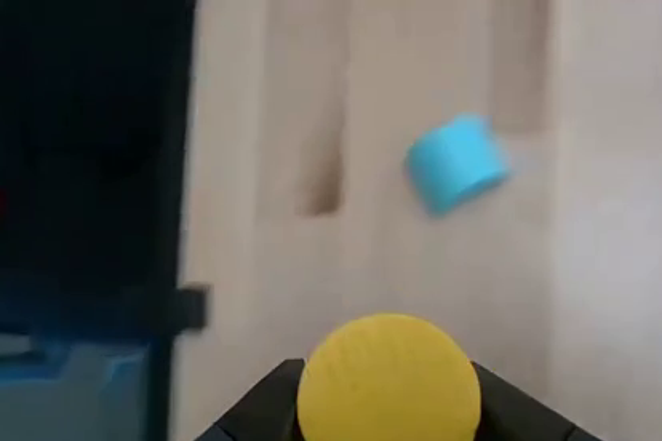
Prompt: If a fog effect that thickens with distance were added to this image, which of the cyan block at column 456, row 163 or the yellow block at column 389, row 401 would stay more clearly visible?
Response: the yellow block

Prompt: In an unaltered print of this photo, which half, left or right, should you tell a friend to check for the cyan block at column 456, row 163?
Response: right

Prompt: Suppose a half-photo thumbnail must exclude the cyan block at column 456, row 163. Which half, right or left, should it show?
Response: left

